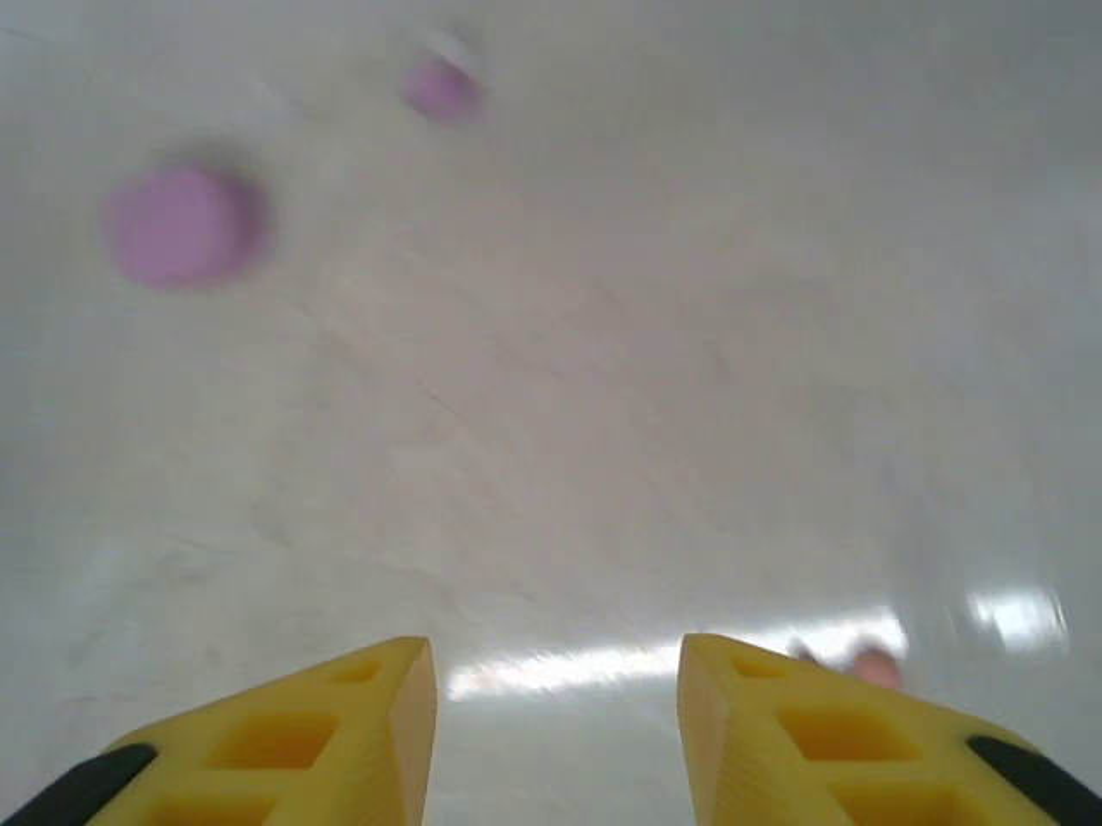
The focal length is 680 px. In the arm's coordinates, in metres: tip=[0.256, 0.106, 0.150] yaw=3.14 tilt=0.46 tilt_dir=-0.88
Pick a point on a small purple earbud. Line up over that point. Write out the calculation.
Small purple earbud: pixel (445, 86)
Where the gripper would land: (678, 477)
Error right in the image ~ -0.077 m
Error up in the image ~ 0.132 m
Image right, in the arm's axes = (cos(yaw), sin(yaw)) = (cos(3.14), sin(3.14)) = (-1.000, 0.002)
Image up, in the arm's axes = (-sin(yaw), cos(yaw)) = (-0.002, -1.000)
Move = error right * image right + error up * image up = -0.077 * (-1.000, 0.002) + 0.132 * (-0.002, -1.000) = (0.077, -0.132) m
Target = tip + move = (0.256, 0.106) + (0.077, -0.132) = (0.333, -0.026) m
Distance to move = sqrt(0.077**2 + (-0.132)**2) = 0.153 m
Lined up before the move (within 0.02 m)? 0.153 >= 0.02, so no
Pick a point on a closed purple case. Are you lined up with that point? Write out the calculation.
Closed purple case: pixel (183, 222)
Where the gripper would land: (678, 477)
Error right in the image ~ -0.174 m
Error up in the image ~ 0.091 m
Image right, in the arm's axes = (cos(yaw), sin(yaw)) = (cos(3.14), sin(3.14)) = (-1.000, 0.002)
Image up, in the arm's axes = (-sin(yaw), cos(yaw)) = (-0.002, -1.000)
Move = error right * image right + error up * image up = -0.174 * (-1.000, 0.002) + 0.091 * (-0.002, -1.000) = (0.174, -0.091) m
Target = tip + move = (0.256, 0.106) + (0.174, -0.091) = (0.430, 0.015) m
Distance to move = sqrt(0.174**2 + (-0.091)**2) = 0.196 m
Lined up (within 0.02 m)? 0.196 >= 0.02, so no
